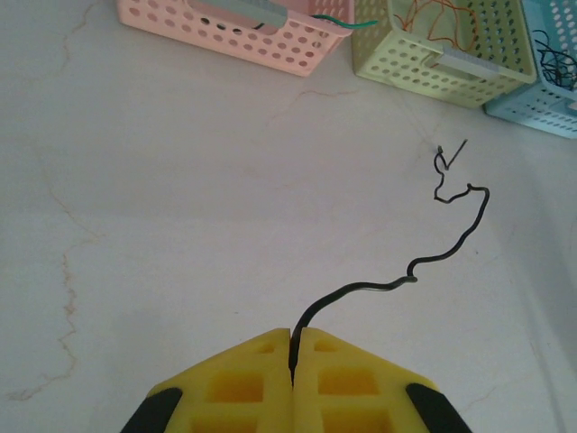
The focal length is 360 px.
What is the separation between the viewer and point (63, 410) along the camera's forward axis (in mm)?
235

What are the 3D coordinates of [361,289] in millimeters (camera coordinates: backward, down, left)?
(-344, 71, -71)

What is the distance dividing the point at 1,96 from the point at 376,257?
35.0cm

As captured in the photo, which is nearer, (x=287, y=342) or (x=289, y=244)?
(x=287, y=342)

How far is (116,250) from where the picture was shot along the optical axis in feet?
0.894

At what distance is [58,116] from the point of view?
0.282m

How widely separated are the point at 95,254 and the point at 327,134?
0.248 metres

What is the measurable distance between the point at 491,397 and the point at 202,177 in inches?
14.56

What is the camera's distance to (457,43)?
504 mm

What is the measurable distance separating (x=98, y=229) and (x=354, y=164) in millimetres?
252

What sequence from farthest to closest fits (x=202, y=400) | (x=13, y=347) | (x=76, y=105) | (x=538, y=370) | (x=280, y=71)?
(x=538, y=370) → (x=280, y=71) → (x=76, y=105) → (x=13, y=347) → (x=202, y=400)

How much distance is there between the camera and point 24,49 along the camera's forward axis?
0.286 meters

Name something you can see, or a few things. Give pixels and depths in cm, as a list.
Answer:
- table (180, 180): 30.6 cm

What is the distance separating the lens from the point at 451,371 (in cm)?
35.7

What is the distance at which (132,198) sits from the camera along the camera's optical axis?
287 millimetres

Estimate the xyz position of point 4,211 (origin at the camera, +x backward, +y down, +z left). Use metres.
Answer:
(-0.252, -0.003, 0.204)

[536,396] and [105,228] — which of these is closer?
[105,228]

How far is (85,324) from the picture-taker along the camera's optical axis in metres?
0.252
